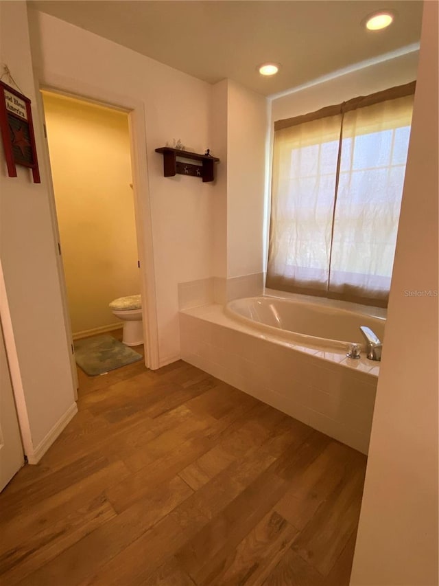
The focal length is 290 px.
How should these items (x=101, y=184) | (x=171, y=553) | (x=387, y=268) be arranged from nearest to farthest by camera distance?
(x=171, y=553) → (x=387, y=268) → (x=101, y=184)

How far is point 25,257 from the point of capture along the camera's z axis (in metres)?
1.47

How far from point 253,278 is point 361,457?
1786 mm

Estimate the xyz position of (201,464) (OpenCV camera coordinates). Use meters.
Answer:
(-0.09, 0.89, 1.51)

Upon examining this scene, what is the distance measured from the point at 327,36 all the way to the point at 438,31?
1.70 m

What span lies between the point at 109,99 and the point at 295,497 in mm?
2550

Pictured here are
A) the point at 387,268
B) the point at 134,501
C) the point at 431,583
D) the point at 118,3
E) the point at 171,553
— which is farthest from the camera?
the point at 387,268

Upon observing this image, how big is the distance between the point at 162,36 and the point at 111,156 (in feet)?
5.41

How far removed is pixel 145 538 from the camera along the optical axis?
1.15m

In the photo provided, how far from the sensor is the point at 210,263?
2803 mm

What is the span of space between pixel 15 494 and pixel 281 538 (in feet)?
3.98

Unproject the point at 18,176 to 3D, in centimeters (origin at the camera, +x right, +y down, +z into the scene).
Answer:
(-98, -57, 141)

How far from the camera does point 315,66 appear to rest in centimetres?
215

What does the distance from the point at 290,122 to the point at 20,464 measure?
10.1 feet

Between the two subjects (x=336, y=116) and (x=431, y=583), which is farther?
(x=336, y=116)

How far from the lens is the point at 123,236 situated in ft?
11.4

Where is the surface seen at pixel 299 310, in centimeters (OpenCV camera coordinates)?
(73, 16, 265)

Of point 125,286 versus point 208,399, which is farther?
point 125,286

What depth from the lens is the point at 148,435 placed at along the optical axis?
68.2 inches

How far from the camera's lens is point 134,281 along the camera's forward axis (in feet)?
12.0

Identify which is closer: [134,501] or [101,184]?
[134,501]

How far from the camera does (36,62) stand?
5.41 ft

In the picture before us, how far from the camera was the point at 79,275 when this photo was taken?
3207 mm
